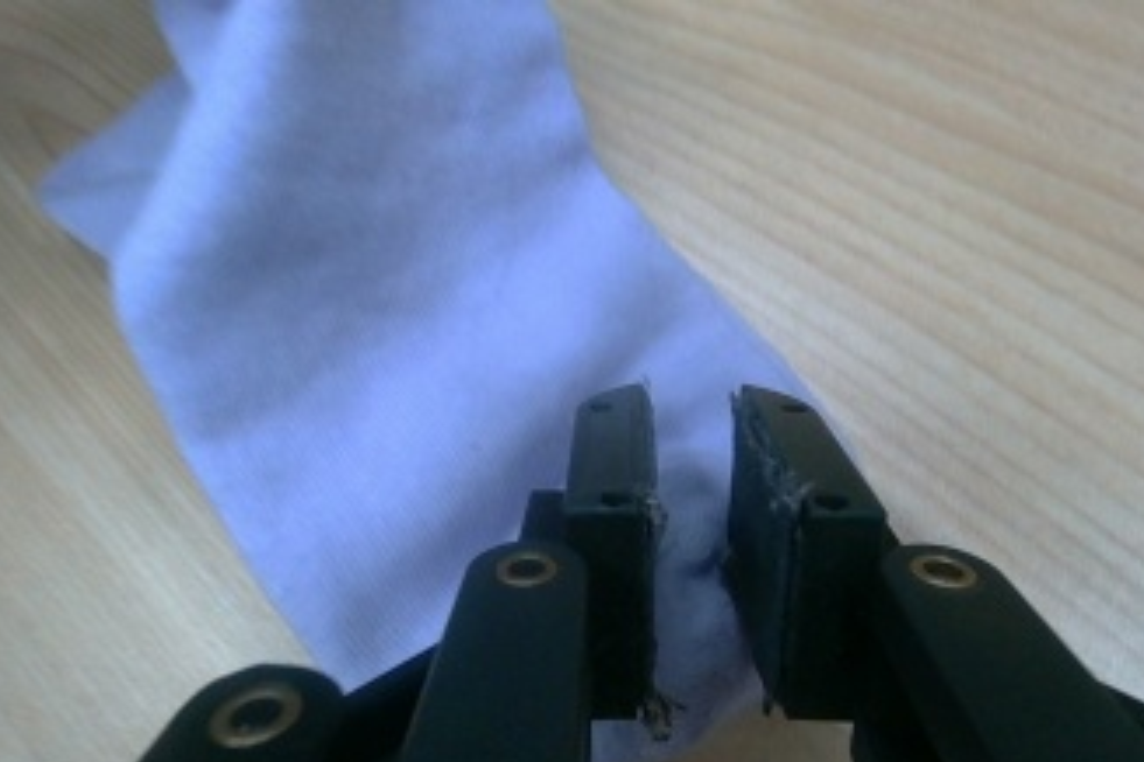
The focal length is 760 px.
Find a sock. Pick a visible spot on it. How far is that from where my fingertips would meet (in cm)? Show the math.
Where the fingertips would meet: pixel (674, 463), depth ~ 11.2 cm
Sock: pixel (397, 274), depth ~ 12.6 cm
Forward = object depth - fingertip depth = 12.6 - 11.2 = 1.4 cm
Right of the fingertips ~ -4.5 cm
Down from the fingertips ~ -3.1 cm
Distance = sqrt(forward**2 + right**2 + down**2) = sqrt(1.4**2 + (-4.5)**2 + (-3.1)**2) = 5.6 cm
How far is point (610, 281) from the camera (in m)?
0.120
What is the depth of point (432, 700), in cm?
5.4
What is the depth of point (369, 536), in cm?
10.1
